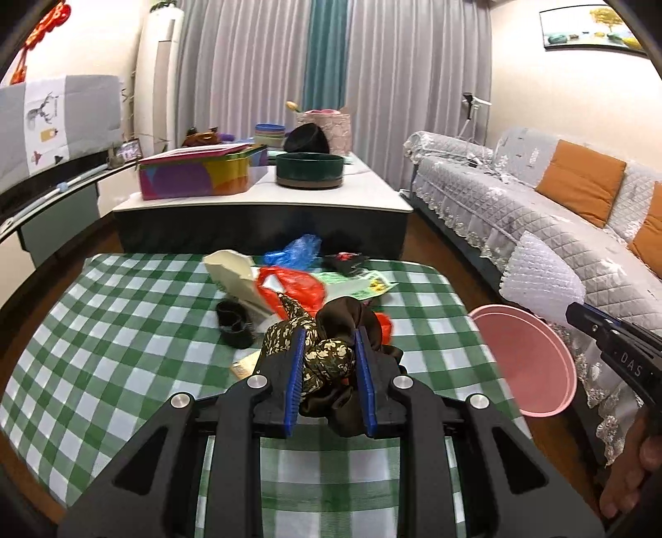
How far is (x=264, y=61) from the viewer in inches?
59.58

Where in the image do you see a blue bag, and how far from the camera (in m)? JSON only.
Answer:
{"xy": [298, 248], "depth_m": 0.355}

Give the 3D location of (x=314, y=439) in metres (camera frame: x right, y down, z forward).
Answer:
(-0.015, 0.146, 0.184)

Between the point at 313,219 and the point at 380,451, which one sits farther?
the point at 313,219

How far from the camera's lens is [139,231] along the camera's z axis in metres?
0.40

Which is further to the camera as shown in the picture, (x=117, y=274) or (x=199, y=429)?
(x=117, y=274)

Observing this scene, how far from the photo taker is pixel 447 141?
4.982ft

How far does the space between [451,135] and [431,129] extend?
7.67 inches

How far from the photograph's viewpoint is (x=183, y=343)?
25.7 centimetres

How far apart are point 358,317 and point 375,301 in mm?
237

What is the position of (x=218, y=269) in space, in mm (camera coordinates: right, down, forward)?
(-130, -1, 274)

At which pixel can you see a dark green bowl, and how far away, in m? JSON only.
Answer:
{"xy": [310, 169], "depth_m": 0.446}

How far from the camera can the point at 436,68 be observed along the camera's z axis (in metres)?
1.59

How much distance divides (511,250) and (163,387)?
3.205 feet

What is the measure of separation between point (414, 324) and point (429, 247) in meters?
1.05

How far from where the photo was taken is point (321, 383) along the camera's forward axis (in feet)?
0.36

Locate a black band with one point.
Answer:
(233, 323)

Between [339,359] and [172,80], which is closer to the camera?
[339,359]

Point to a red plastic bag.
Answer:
(293, 289)

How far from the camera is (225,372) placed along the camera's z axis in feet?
0.77

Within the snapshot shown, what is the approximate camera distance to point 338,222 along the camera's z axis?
41.6 centimetres

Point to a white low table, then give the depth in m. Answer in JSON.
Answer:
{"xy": [265, 198], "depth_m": 0.407}

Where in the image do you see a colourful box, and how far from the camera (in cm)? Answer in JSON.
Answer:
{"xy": [198, 174], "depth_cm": 38.9}
